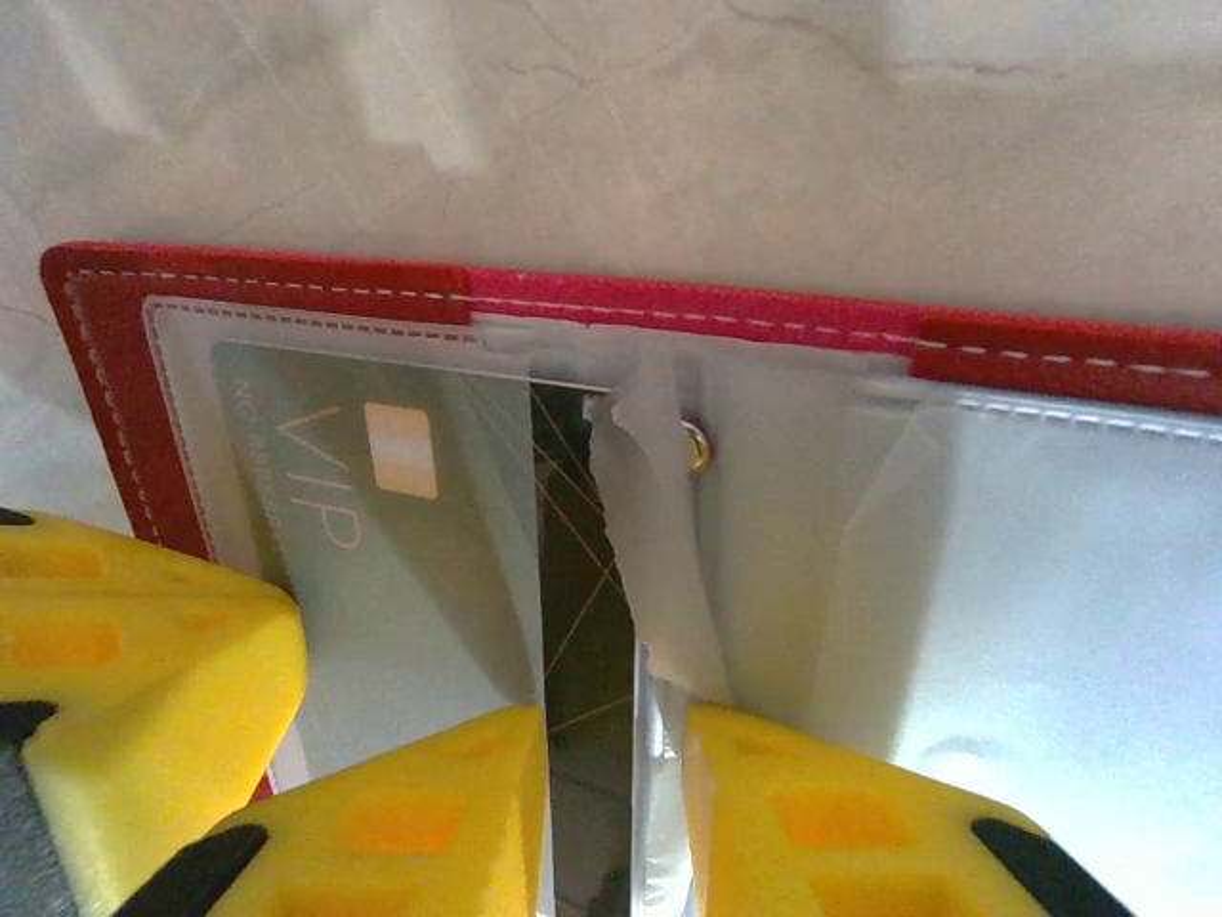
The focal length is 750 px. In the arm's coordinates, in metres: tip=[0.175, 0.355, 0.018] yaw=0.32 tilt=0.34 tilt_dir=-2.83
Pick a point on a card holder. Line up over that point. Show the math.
Card holder: at (936, 562)
Going straight down, the gripper lands at: (614, 744)
Offset right in the picture ≈ 0.032 m
Offset up in the picture ≈ 0.033 m
Picture right, in the arm's axes = (cos(yaw), sin(yaw)) = (cos(0.32), sin(0.32)) = (0.949, 0.315)
Picture up, in the arm's axes = (-sin(yaw), cos(yaw)) = (-0.315, 0.949)
Move = offset right × picture right + offset up × picture up = 0.032 × (0.949, 0.315) + 0.033 × (-0.315, 0.949) = (0.020, 0.041) m
Goal = tip + move = (0.175, 0.355) + (0.020, 0.041) = (0.195, 0.396) m
Length of the move = √(0.020² + 0.041²) = 0.046 m
Already lined up (within 0.02 m)? 0.046 ≥ 0.02, so no
